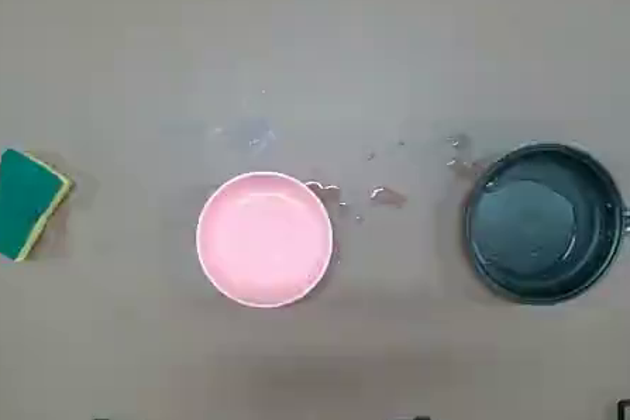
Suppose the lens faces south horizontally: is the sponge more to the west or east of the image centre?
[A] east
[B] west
A
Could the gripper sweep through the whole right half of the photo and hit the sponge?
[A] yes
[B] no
B
